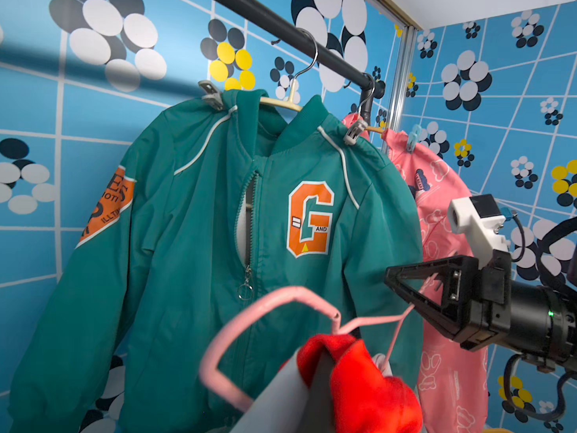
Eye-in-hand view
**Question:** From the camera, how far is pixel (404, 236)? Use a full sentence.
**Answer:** Looking through the camera, pixel (404, 236) is about 0.316 m away.

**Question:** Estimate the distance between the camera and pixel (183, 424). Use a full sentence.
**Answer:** Pixel (183, 424) appears at a camera distance of 0.396 m.

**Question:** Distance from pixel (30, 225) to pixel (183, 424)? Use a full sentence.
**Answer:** Between pixel (183, 424) and pixel (30, 225), the distance is 0.337 m.

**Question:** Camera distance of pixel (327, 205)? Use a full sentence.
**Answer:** From the lens, pixel (327, 205) is about 0.352 m away.

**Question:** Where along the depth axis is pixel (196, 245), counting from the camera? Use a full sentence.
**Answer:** The scene depth at pixel (196, 245) is 0.354 m.

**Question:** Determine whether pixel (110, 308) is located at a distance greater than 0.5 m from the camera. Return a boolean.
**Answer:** false

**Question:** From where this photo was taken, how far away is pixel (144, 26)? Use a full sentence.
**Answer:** The z-distance from the camera to pixel (144, 26) is 0.440 m.

